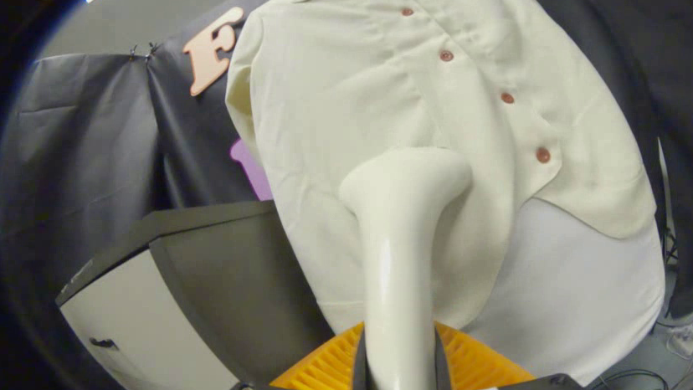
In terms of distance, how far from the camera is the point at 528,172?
0.215 metres

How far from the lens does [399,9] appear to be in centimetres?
26.3

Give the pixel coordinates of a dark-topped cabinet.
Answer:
(196,274)

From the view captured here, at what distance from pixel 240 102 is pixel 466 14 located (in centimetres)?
30.1

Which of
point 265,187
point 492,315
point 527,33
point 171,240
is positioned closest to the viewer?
point 171,240

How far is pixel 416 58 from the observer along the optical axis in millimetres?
251

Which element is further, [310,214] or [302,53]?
[302,53]

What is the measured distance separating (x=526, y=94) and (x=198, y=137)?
2.599ft

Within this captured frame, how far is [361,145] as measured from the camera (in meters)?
0.250

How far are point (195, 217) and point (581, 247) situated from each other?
0.330 meters

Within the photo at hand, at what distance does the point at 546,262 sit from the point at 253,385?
10.03 inches

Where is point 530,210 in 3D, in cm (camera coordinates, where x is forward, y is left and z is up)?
(21.3, -16.9, -1.5)

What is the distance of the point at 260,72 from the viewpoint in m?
0.291

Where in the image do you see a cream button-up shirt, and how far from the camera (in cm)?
(397, 92), 25.1 cm

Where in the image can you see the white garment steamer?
(397,258)

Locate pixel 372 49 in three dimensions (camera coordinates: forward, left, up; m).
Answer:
(0.263, -0.020, 0.184)

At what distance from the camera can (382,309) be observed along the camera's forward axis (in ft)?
0.370

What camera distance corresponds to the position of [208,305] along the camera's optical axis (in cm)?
14.6

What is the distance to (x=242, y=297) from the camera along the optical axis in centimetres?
17.6
